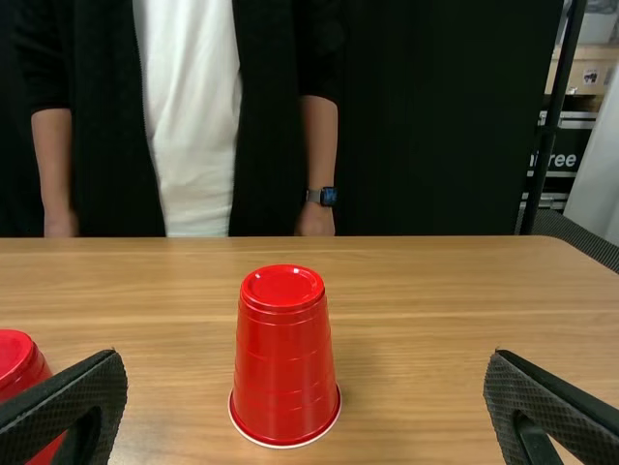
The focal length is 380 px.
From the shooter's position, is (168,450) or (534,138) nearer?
(168,450)

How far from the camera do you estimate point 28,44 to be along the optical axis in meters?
0.62

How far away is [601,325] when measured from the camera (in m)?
0.42

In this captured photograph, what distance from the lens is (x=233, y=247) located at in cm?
60.6

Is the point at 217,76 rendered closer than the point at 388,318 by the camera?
No

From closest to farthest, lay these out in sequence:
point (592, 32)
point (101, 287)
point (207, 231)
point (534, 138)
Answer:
1. point (101, 287)
2. point (207, 231)
3. point (534, 138)
4. point (592, 32)

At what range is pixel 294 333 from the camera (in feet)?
0.85

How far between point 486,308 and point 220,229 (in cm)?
45.4

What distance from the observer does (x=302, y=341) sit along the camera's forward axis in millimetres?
263

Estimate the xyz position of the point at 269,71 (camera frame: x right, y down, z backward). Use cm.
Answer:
(-5.5, -26.4, -60.7)

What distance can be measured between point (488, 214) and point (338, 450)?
73.4 centimetres

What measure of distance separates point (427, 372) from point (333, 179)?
47.3 cm

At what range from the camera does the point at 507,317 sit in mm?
433

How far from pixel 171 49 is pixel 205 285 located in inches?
14.14

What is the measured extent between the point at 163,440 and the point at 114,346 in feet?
0.45

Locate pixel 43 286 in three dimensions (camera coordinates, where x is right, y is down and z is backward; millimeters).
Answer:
(-345, 69, -492)

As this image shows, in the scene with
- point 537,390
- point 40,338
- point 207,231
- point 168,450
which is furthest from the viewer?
point 207,231

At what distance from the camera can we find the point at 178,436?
11.35 inches

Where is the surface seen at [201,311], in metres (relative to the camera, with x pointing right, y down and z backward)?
(-0.120, 0.091, -0.443)

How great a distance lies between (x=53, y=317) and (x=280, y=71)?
0.48 metres

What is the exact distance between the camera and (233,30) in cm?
57.9

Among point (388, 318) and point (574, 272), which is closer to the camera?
point (388, 318)

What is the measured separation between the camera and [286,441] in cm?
28.0
